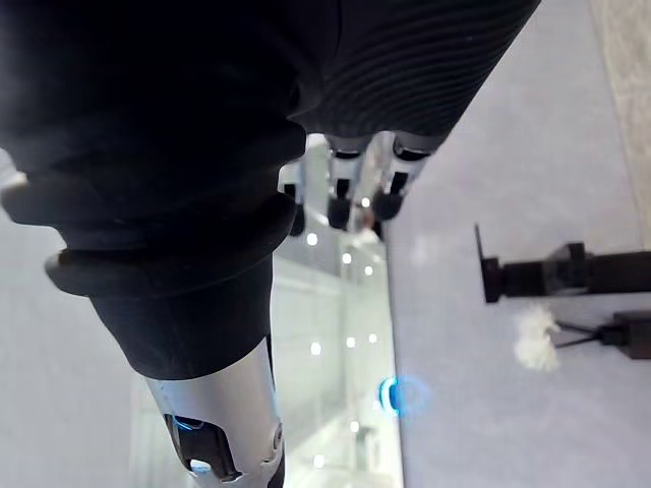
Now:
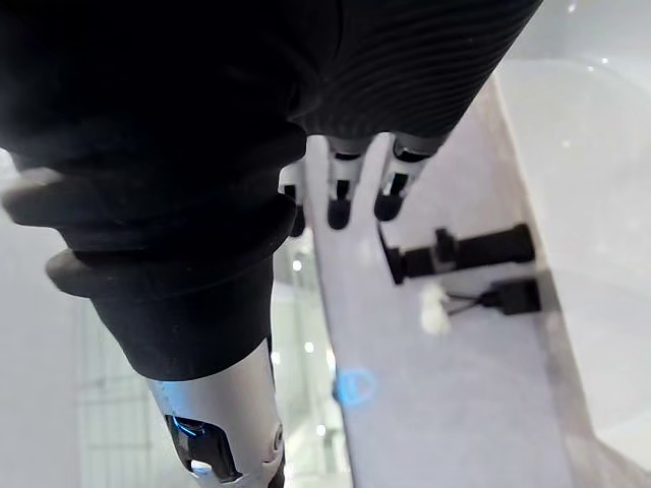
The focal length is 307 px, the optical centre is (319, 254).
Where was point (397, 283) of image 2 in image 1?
[489, 301]
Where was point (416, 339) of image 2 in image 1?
[504, 368]
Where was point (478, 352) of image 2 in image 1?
[586, 397]
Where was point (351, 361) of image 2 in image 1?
[419, 379]
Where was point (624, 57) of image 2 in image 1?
out of view
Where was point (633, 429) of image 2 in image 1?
out of view
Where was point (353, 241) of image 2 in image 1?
[436, 245]
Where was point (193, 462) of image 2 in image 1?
on the gripper
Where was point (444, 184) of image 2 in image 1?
[563, 187]
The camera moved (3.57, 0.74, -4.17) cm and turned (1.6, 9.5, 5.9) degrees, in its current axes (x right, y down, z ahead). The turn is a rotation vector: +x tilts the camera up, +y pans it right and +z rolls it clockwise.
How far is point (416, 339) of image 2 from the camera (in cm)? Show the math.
In image 1: (504, 368)
Lens distortion: small
Corrected for the turn = (504, 368) rotated by (-1.6, -9.5, -5.9) degrees = (452, 352)
Parallax in x = 452 - 416 = 36 px
Pixels from centre = 452 - 319 = 133 px
Depth = (focal length * move right - pixels from centre * move ahead) / parallax = (307 * 3.57 - 133 * (-4.17)) / 36 = (1095.99 - (-554.61)) / 36 = 1650.6 / 36 = 45.8 cm
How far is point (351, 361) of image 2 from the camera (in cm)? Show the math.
In image 1: (419, 379)
Lens distortion: small
Corrected for the turn = (419, 379) rotated by (-1.6, -9.5, -5.9) degrees = (378, 376)
Parallax in x = 378 - 351 = 27 px
Pixels from centre = 378 - 319 = 59 px
Depth = (focal length * move right - pixels from centre * move ahead) / parallax = (307 * 3.57 - 59 * (-4.17)) / 27 = (1095.99 - (-246.03)) / 27 = 1342.02 / 27 = 49.7 cm
